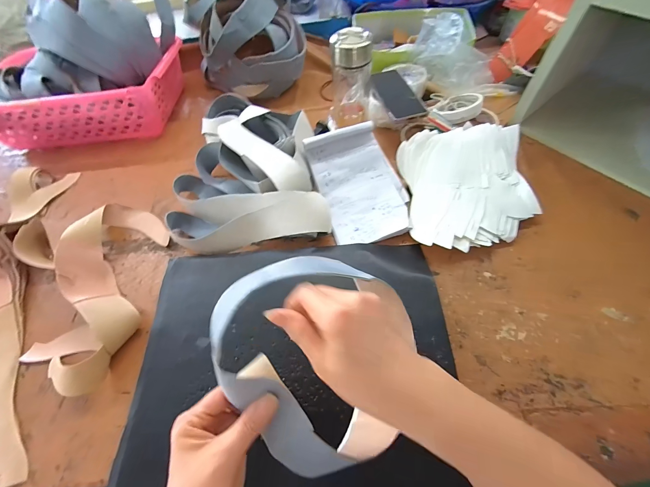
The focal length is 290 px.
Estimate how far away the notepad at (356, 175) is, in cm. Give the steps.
Edge pixels: (338, 128), (379, 241)
True size ≈ 21.5 cm
Apparent size = √((379 - 338)² + (241 - 128)²) = 120 px
Distance from the camera = focal length × true size / apparent size = 290 × 21.5 / 120 = 52.0 cm
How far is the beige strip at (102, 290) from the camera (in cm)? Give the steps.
Edge pixels: (126, 206), (59, 394)
True size ≈ 31.5 cm
Apparent size = √((126 - 59)² + (394 - 206)²) = 200 px
Distance from the camera = focal length × true size / apparent size = 290 × 31.5 / 200 = 45.7 cm
